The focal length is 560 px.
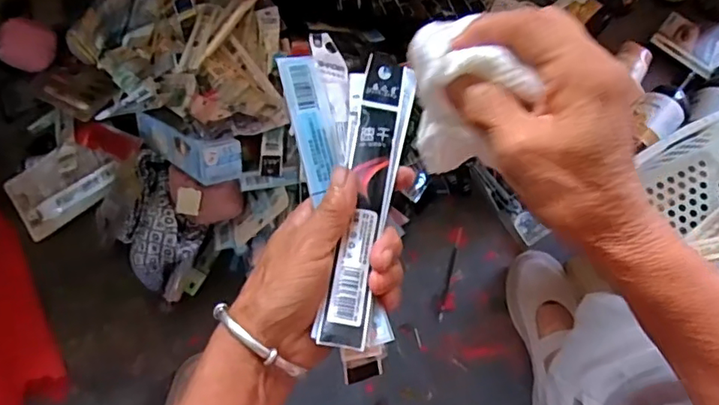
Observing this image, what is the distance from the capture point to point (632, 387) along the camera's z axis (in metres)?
0.383

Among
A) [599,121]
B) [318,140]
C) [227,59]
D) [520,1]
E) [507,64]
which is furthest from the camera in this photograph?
[520,1]

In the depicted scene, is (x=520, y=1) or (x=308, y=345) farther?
(x=520, y=1)

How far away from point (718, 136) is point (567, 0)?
0.301 m

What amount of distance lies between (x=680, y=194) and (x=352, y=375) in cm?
51.3

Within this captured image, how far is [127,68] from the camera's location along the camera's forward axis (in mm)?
772

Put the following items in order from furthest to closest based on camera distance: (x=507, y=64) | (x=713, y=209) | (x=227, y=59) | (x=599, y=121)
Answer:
(x=227, y=59), (x=713, y=209), (x=507, y=64), (x=599, y=121)

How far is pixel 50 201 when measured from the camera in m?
0.807

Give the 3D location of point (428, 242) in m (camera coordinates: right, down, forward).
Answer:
(0.095, 0.054, 0.761)

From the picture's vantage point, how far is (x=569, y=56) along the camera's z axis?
24.0 cm

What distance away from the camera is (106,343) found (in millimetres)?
769

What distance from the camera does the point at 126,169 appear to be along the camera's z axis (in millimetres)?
723

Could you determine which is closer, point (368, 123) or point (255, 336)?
point (255, 336)

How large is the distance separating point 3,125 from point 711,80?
105.5 cm

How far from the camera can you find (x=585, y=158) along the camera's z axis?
0.775ft

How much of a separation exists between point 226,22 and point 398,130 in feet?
1.554

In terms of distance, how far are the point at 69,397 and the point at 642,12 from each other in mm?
989

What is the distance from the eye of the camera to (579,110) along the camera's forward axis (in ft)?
0.777

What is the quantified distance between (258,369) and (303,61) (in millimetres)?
181

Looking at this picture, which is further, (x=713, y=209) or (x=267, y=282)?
(x=713, y=209)

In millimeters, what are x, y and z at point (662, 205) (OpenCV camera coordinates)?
(352, 4, 646)

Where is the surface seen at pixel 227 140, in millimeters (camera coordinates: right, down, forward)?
(-150, -70, 634)

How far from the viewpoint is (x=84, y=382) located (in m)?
0.759
